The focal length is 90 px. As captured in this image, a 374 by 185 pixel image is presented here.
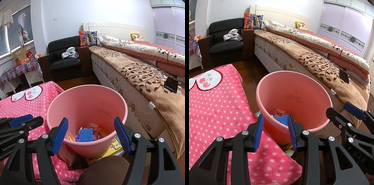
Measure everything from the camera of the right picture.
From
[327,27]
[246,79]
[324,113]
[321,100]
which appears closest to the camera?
[324,113]

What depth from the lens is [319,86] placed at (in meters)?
0.292

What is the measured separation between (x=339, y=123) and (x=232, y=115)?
0.220 m

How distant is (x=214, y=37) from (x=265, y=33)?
3.264 feet

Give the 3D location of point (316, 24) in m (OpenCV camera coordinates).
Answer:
(1.238, -2.323, 2.157)

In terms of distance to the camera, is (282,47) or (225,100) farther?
(282,47)

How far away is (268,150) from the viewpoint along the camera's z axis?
14.2 cm

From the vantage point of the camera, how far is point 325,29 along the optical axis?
213.5cm

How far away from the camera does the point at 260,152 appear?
13.7 centimetres

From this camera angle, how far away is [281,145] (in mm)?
330

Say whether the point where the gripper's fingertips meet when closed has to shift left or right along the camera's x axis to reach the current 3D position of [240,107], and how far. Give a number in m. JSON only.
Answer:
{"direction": "left", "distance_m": 0.093}

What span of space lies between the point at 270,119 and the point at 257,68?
48.33 inches

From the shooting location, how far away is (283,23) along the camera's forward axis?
5.442 feet

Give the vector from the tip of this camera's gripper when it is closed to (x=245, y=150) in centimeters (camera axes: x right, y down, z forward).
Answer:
(-2.2, 1.5, -6.9)

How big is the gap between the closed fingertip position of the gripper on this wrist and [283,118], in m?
0.204

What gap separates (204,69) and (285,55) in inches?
53.55

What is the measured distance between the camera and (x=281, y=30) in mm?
981

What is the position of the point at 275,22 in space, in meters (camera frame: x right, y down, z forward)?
(-0.086, -1.357, 1.293)

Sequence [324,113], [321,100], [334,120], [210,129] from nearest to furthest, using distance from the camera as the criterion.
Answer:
[334,120] < [210,129] < [324,113] < [321,100]

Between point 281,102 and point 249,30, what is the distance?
1.268 m

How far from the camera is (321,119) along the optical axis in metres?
0.237

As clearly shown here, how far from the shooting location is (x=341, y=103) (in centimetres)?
34.8

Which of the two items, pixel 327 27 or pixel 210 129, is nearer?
pixel 210 129

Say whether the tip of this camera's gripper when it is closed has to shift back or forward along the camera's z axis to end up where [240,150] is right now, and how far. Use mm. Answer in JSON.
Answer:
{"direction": "back", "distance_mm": 78}

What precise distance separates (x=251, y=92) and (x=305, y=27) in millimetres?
2239

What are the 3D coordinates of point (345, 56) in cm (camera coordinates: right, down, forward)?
(46.2, -25.9, 46.6)

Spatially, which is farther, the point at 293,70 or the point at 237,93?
the point at 293,70
